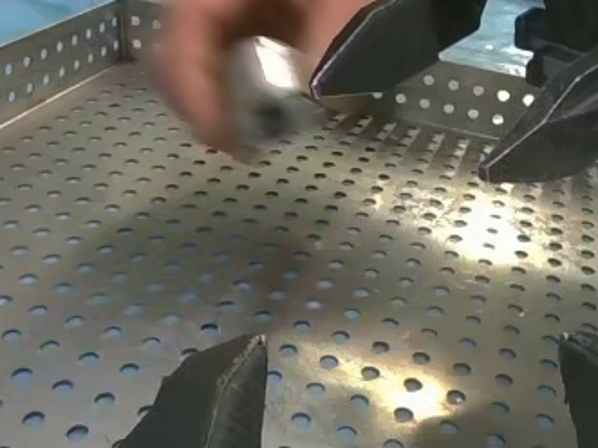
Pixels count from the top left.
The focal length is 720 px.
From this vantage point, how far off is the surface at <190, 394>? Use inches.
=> About 3.3 in from the camera.
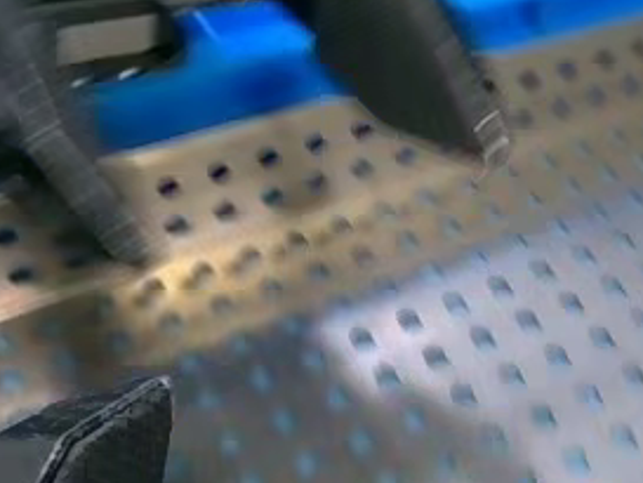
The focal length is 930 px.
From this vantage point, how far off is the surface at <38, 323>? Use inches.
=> About 10.1 in from the camera.
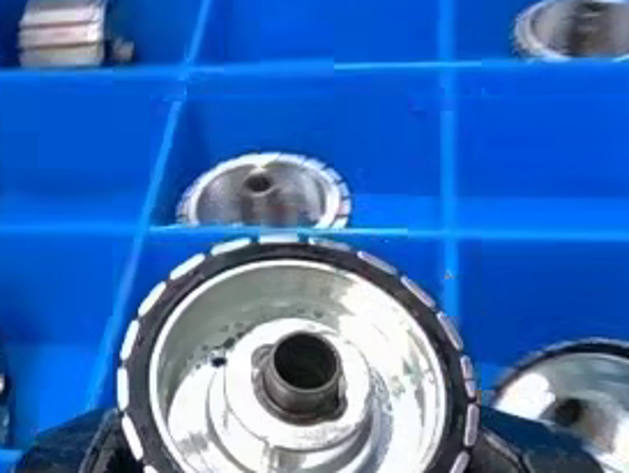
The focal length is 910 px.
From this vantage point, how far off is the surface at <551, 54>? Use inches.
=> About 8.3 in from the camera.
